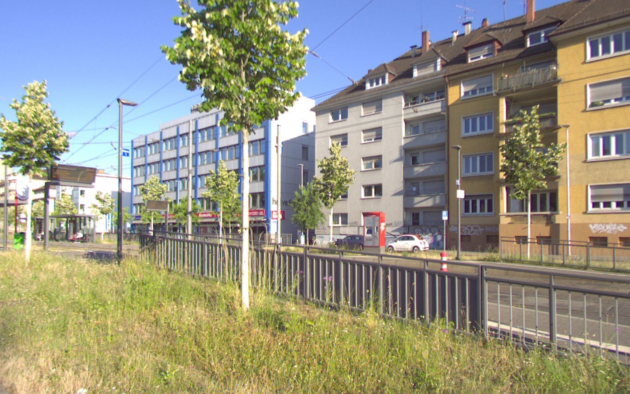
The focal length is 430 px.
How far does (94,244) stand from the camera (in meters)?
40.8

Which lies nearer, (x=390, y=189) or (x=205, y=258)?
(x=205, y=258)

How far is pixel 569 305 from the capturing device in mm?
8209

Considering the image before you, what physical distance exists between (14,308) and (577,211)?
3196cm

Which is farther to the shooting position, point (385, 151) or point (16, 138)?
point (385, 151)

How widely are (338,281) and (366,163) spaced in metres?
38.0

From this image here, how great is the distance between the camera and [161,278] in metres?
7.82

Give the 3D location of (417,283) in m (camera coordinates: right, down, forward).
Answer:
(1.33, 1.09, 5.54)

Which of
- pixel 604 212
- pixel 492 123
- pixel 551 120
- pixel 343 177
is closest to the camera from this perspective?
pixel 343 177

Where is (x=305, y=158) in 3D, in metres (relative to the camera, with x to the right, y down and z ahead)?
(-1.29, -5.16, 58.71)

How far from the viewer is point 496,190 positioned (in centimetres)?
3526

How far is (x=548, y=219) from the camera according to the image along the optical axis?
99.7 feet

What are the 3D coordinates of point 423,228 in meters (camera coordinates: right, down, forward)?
(9.86, 2.84, 39.25)

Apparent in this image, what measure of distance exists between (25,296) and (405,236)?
2979cm

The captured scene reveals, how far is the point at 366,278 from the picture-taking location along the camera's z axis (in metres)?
6.15

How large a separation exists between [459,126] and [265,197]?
80.7 ft

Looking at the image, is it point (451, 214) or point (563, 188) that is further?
point (451, 214)

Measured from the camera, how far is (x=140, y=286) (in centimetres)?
771

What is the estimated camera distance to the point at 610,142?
3279 cm

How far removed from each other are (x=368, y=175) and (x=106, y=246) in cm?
2614

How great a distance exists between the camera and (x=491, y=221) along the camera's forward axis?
3538 centimetres

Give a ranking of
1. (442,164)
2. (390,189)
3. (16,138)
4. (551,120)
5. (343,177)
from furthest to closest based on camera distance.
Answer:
1. (390,189)
2. (442,164)
3. (551,120)
4. (343,177)
5. (16,138)

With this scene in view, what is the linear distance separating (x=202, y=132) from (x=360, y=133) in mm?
28821
